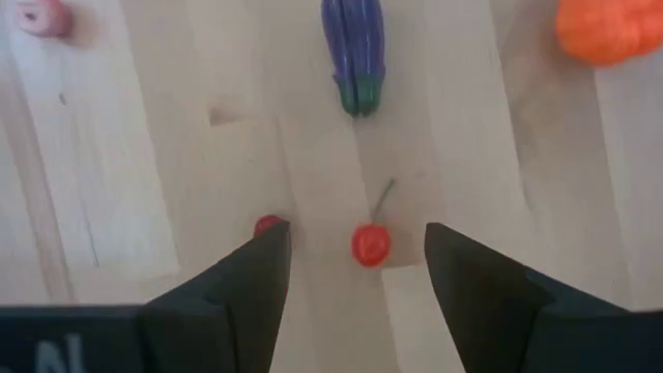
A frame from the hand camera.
The horizontal and vertical correction to target the small red cherry near <370, 246> is 1 cm to the right and 5 cm down.
Distance from the claw tips to the purple eggplant near <353, 51> is estimated at 12 cm.
